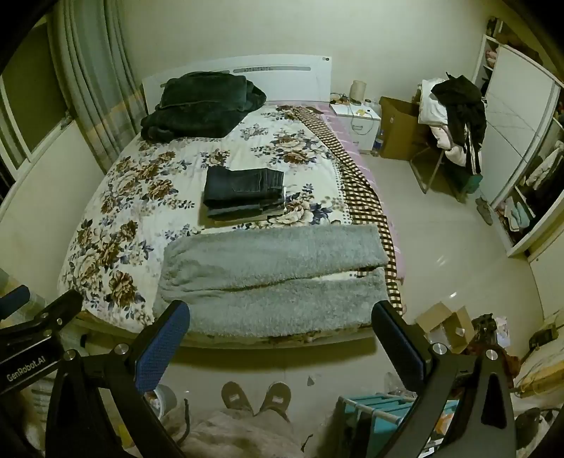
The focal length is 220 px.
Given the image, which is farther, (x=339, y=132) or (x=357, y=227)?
(x=339, y=132)

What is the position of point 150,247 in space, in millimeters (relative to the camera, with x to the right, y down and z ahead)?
(-582, 34, 852)

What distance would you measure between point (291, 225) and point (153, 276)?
0.619m

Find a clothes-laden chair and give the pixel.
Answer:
(455, 120)

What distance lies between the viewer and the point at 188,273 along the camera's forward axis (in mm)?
784

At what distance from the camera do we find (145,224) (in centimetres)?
92.8

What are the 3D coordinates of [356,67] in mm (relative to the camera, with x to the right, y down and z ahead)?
(778, -1742, 1569)

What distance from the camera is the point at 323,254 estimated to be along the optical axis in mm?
834

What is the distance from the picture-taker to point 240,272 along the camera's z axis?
78.4cm

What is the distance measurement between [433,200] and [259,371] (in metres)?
2.162

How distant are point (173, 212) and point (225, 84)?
49.00 inches

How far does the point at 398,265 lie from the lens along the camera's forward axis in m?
0.835

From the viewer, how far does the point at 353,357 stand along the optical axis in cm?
104.9

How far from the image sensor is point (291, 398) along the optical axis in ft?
3.053

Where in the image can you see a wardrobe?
(522, 148)

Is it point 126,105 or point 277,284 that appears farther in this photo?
point 126,105

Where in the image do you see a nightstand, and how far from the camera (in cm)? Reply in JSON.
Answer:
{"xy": [356, 122], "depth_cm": 175.1}

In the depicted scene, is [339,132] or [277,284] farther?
[339,132]

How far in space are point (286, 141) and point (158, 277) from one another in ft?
3.612

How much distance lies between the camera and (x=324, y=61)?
58.92 inches
